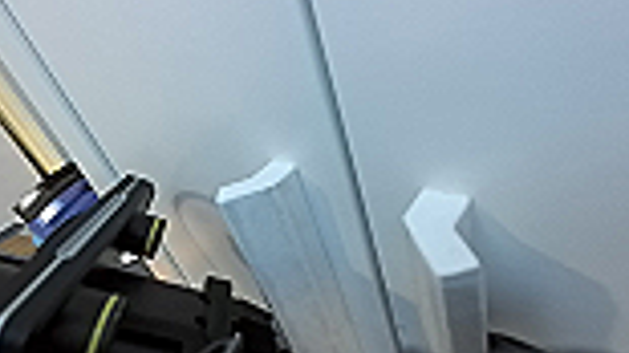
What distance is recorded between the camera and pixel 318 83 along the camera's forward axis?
0.369 feet

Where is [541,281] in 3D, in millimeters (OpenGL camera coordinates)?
(65, -30, -104)

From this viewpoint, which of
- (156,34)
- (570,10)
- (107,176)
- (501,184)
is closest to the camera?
(570,10)

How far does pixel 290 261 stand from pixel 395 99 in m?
0.087

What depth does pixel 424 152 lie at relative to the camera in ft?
0.339

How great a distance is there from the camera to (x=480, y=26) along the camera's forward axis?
0.077m

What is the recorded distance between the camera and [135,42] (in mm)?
171

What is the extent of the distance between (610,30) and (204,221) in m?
0.231

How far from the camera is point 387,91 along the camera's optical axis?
0.099 metres

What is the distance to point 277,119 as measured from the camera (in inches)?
5.29

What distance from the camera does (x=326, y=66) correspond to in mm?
107

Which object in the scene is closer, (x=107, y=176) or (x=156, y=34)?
(x=156, y=34)

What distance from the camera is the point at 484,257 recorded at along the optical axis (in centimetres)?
11.2

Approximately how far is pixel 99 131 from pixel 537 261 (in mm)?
309

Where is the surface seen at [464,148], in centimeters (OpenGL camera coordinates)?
(3.9, 0.7, -9.5)

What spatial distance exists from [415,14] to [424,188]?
0.050 m

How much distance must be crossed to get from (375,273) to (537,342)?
60mm

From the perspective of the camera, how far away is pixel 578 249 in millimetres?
92

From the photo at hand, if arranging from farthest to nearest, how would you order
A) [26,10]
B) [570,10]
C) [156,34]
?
[26,10]
[156,34]
[570,10]

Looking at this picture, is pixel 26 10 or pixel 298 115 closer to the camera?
pixel 298 115

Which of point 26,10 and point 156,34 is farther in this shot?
point 26,10

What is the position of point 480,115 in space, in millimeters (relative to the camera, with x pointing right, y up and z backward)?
(40, 15, -87)

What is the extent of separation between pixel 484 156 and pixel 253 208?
8.4 centimetres
